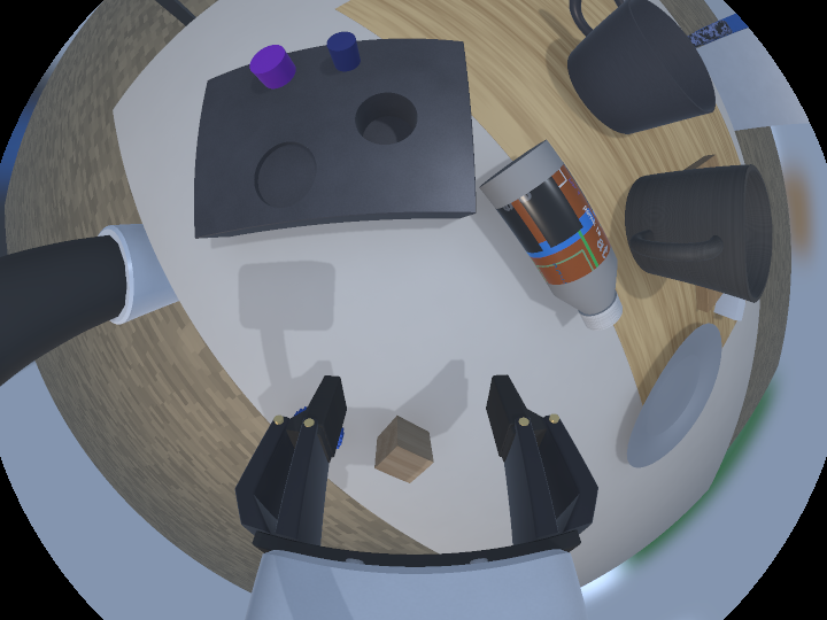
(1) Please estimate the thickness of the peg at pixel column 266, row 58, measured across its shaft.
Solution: 0.019 meters.
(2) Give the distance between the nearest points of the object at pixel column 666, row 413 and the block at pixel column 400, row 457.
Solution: 0.212 meters.
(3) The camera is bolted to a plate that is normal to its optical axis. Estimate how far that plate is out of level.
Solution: 15 deg.
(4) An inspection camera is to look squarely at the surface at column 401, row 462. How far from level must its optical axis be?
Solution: 90 deg.
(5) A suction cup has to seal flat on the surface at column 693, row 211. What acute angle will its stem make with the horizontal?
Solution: 0 deg.
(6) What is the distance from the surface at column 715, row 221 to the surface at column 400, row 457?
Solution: 0.246 meters.
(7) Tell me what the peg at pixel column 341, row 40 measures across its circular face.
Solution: 0.014 meters.
